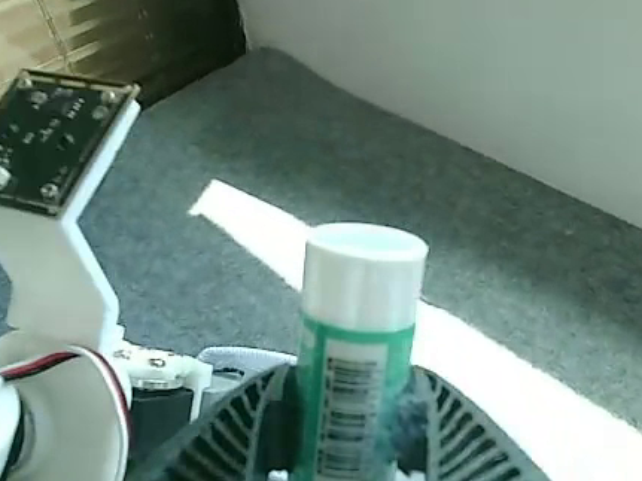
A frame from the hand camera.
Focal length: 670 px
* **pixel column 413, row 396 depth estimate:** 11.9 cm
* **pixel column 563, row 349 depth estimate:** 45.2 cm
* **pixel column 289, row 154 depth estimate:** 64.8 cm
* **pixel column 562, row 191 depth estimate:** 55.8 cm
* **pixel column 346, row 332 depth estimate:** 11.3 cm
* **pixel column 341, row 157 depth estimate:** 63.2 cm
